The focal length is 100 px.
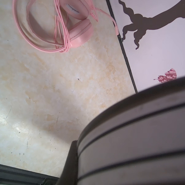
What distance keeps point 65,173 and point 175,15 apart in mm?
538

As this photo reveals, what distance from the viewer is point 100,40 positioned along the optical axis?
1.536ft

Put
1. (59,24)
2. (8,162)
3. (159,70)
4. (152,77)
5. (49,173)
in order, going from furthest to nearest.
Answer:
(152,77) > (159,70) > (49,173) > (8,162) > (59,24)

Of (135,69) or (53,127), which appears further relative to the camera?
(135,69)

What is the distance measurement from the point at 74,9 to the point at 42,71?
205mm

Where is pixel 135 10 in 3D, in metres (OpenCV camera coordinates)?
(0.174, -0.321, 0.445)

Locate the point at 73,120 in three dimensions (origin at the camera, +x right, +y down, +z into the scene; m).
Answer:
(-0.094, 0.128, 0.505)

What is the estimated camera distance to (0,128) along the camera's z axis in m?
0.31

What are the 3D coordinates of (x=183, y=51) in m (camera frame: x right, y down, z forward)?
(0.372, -0.159, 0.472)

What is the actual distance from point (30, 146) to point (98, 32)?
52.5cm

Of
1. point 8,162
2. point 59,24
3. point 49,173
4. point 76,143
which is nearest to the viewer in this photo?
point 76,143

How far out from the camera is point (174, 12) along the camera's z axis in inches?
15.15

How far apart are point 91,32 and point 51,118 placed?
338 mm

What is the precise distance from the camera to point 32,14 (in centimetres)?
27.5

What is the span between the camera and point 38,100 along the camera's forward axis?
362 mm

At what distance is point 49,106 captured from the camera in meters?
0.40

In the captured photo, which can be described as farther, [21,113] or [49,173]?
[49,173]

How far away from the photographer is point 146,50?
1.859ft

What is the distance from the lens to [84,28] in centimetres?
29.3

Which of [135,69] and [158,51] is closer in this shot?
[158,51]

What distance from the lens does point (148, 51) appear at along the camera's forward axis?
0.56m

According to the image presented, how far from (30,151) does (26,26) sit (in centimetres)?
43.0

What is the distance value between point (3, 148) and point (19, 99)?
0.17 meters
